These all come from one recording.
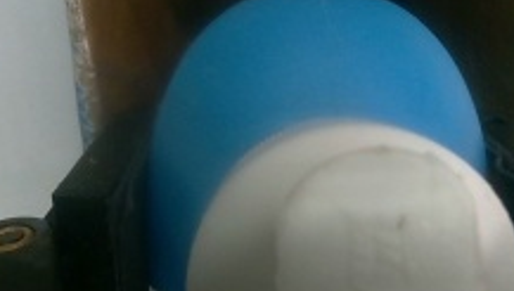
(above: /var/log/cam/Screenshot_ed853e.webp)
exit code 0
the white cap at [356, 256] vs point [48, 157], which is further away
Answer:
point [48, 157]
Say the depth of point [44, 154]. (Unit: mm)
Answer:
290 millimeters
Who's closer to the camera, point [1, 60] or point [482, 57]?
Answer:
point [482, 57]
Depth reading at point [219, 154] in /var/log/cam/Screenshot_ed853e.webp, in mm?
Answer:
77 millimeters
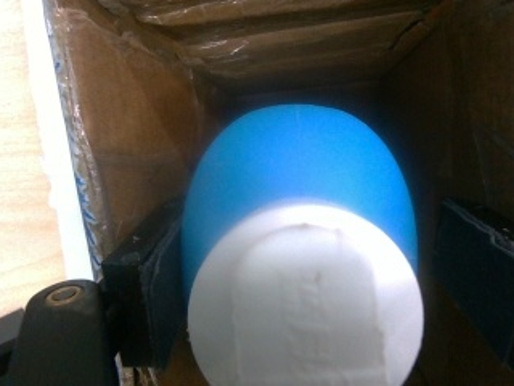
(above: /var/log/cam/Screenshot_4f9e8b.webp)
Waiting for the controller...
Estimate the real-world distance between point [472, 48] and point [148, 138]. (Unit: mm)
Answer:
99 millimeters
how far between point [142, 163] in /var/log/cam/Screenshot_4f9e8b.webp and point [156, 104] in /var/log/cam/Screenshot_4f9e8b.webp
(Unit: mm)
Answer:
31 millimeters
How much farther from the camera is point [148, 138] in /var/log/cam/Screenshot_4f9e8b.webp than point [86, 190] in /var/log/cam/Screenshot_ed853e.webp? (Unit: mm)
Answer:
31 millimeters
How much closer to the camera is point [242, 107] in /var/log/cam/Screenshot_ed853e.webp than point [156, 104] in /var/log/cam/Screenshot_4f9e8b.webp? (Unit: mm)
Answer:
32 millimeters
